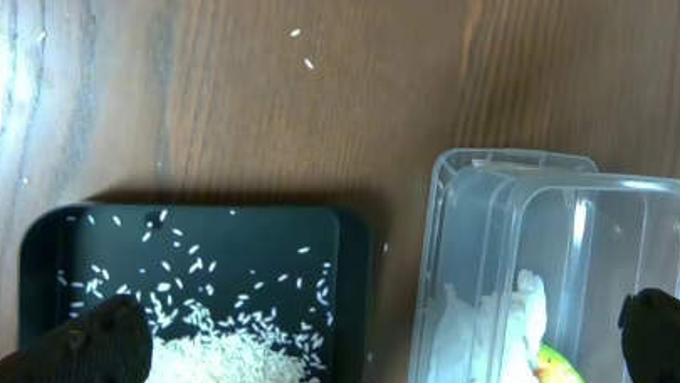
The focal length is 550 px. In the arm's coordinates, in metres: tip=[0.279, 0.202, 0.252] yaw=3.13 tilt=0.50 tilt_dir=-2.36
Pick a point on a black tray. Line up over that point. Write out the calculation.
Black tray: pixel (249, 237)
Spot straight below the gripper: (230, 138)
Error right in the image ≈ 0.010 m
Error up in the image ≈ -0.064 m
Image right, in the arm's axes = (cos(yaw), sin(yaw)) = (cos(3.13), sin(3.13)) = (-1.000, 0.012)
Image up, in the arm's axes = (-sin(yaw), cos(yaw)) = (-0.012, -1.000)
Move = error right × image right + error up × image up = 0.010 × (-1.000, 0.012) + (-0.064) × (-0.012, -1.000) = (-0.009, 0.064) m
Goal = tip + move = (0.279, 0.202) + (-0.009, 0.064) = (0.270, 0.266) m
Distance to move = √((-0.009)² + 0.064²) = 0.065 m
Lined up before moving (within 0.02 m)? 0.065 ≥ 0.02, so no
